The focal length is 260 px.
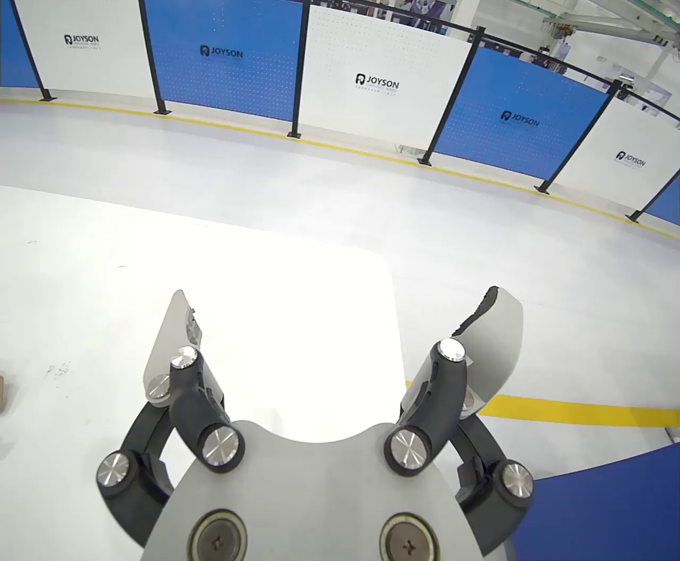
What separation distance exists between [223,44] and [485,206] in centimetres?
282.8

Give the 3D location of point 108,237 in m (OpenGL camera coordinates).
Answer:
(-0.371, 0.060, -0.427)

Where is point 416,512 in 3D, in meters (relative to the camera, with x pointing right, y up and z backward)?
(0.018, -0.047, -0.047)

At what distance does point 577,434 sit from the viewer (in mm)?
1130

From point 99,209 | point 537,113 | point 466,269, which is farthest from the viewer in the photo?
point 537,113

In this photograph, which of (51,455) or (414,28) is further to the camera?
(414,28)

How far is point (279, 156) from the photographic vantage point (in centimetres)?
233.5

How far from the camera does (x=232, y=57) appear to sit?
220.6 cm

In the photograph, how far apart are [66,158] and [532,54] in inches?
159.57

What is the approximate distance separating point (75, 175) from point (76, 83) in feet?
5.612

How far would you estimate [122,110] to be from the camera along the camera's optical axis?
8.462ft

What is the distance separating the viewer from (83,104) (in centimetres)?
253.5

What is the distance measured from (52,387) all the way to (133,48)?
3330mm

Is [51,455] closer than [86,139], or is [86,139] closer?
[51,455]

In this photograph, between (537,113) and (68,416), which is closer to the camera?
(68,416)

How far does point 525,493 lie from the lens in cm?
6.0

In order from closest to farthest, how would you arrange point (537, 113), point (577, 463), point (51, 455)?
point (51, 455) < point (577, 463) < point (537, 113)

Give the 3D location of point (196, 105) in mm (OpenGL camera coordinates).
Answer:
(-1345, 1737, -2583)

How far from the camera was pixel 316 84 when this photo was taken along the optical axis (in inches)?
90.04

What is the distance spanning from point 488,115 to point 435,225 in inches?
54.64

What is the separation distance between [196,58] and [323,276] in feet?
9.593

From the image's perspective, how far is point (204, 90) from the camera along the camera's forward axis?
241.7 centimetres

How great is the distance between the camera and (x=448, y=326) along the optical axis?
1.379 m
